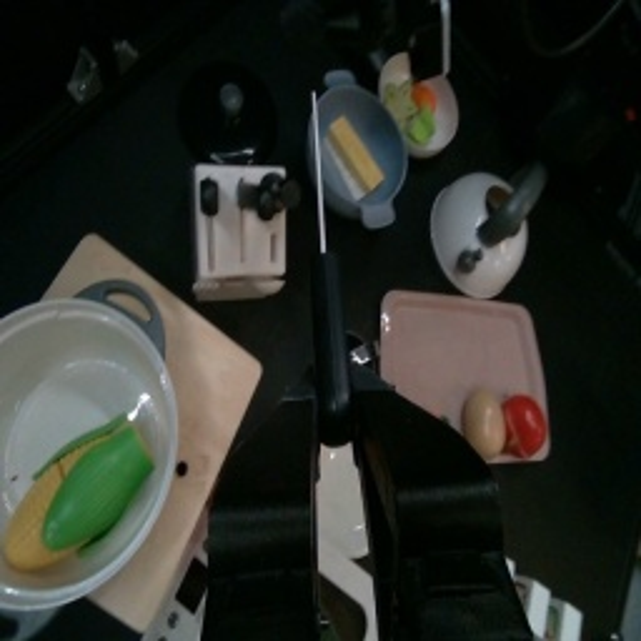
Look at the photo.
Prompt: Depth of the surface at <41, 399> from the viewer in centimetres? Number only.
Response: 24.7

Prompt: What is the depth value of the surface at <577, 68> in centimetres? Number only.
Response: 53.9

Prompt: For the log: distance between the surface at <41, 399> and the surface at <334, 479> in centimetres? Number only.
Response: 26.2

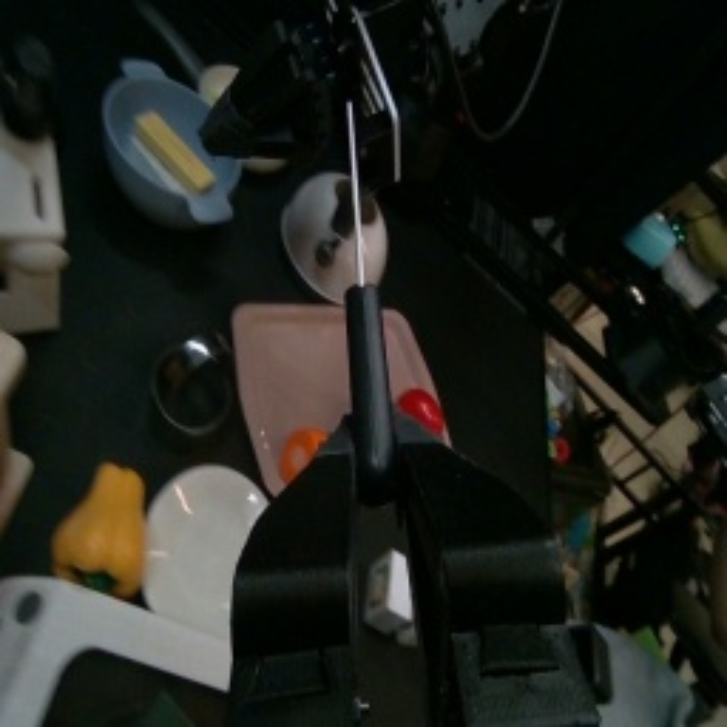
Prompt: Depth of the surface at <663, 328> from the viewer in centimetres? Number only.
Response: 77.5

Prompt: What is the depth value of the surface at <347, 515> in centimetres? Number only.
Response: 8.6

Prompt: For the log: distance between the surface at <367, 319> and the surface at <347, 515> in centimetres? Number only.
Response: 5.5

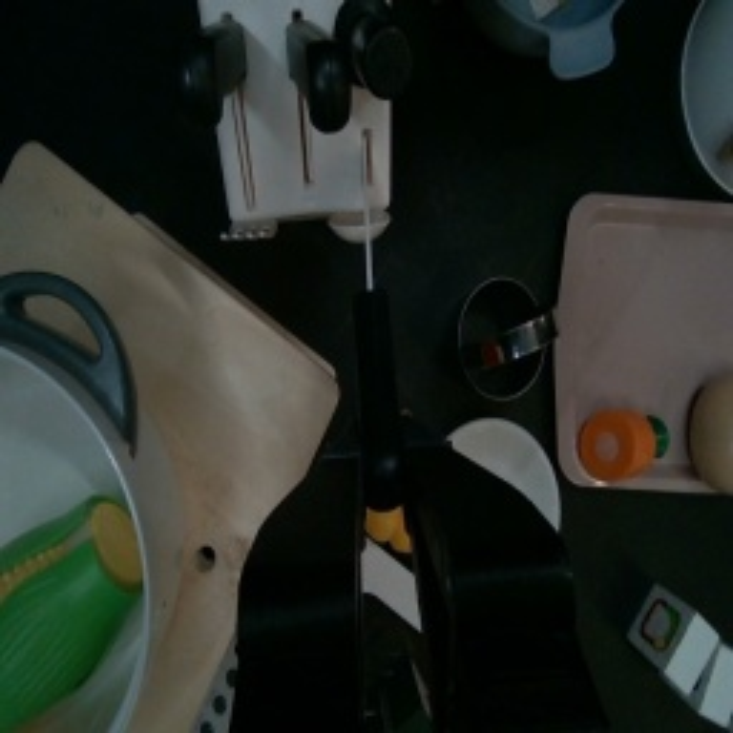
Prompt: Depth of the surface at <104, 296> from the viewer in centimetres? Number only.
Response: 18.0

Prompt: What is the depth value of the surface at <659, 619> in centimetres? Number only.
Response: 30.7

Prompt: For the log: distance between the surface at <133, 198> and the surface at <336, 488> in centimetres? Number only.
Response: 25.8

